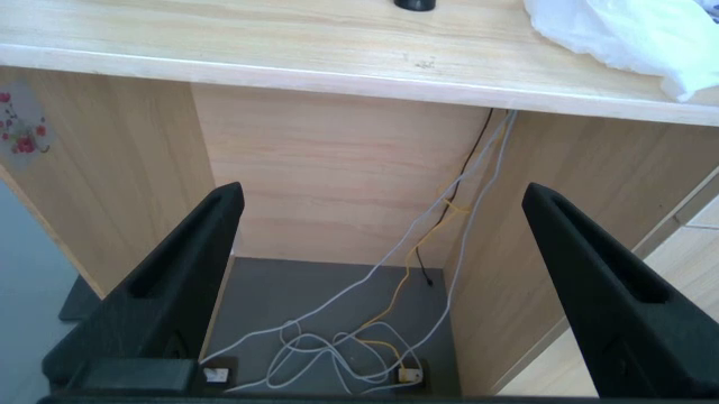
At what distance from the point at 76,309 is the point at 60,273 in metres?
0.15

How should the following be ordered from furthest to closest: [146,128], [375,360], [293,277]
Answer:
[293,277] → [375,360] → [146,128]

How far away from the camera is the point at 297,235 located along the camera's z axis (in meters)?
1.22

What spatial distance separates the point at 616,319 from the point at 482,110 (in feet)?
2.89

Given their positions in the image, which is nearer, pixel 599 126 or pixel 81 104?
pixel 81 104

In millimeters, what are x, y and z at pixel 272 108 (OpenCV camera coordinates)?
(-211, -244, 898)

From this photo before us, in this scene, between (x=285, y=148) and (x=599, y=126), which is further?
(x=285, y=148)

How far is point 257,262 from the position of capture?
130.4 cm

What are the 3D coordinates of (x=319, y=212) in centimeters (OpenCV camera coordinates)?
(-12.6, 0.7, 114.7)

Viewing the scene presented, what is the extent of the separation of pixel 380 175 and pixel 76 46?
0.79 metres

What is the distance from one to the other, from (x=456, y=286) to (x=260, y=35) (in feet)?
3.30

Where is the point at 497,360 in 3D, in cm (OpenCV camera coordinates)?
(32.1, 35.6, 89.6)

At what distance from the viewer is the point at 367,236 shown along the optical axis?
48.24 inches

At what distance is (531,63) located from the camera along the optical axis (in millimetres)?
366

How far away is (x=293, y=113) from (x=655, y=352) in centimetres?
90.0

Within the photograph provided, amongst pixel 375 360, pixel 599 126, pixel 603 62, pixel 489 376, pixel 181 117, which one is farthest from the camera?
pixel 375 360

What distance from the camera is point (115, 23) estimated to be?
0.35m

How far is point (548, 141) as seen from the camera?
73.4 centimetres

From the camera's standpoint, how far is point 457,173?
1.03 meters

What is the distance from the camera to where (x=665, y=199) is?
1.558 ft

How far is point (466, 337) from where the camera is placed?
3.574 ft

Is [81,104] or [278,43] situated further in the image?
[81,104]

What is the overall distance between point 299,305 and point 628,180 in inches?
37.76
